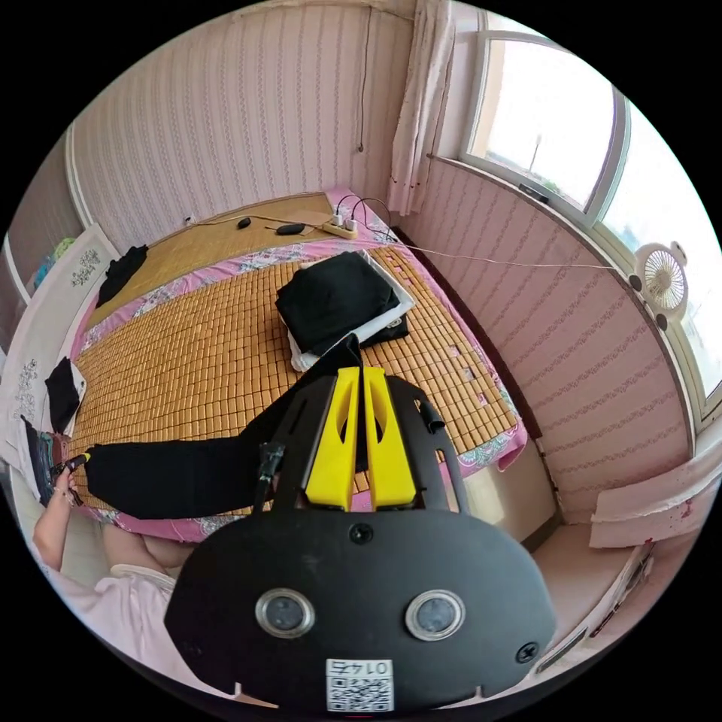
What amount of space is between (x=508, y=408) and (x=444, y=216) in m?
1.176

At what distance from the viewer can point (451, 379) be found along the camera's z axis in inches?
18.31

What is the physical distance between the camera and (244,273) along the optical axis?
2.084 feet

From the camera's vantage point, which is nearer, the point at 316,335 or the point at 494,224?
the point at 316,335

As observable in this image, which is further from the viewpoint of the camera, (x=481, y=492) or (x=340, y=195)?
(x=340, y=195)

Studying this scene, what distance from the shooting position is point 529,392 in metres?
0.831

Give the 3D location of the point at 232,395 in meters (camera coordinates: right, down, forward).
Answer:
(-0.291, 0.059, 0.417)

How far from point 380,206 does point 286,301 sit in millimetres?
1358

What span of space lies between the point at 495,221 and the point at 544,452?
1140 millimetres

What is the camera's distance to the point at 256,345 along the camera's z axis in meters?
0.487

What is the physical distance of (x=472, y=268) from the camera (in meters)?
0.984

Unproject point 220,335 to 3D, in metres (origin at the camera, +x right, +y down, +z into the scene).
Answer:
(-0.394, -0.094, 0.502)

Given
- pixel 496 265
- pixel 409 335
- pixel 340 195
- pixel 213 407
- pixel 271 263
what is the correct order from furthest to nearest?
pixel 340 195
pixel 496 265
pixel 271 263
pixel 409 335
pixel 213 407

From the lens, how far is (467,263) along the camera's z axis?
3.296 ft

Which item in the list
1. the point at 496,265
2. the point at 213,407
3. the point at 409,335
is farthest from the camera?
the point at 496,265

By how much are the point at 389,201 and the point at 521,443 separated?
4.967 ft

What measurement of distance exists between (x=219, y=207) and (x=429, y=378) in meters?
1.654

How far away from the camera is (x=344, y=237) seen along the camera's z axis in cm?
76.2

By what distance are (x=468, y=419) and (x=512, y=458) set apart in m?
0.265

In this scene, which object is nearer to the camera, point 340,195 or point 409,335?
point 409,335

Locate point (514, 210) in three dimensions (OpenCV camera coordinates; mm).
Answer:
(628, -661, 590)

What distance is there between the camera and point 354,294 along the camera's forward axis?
0.441m

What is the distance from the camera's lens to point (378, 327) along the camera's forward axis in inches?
18.05
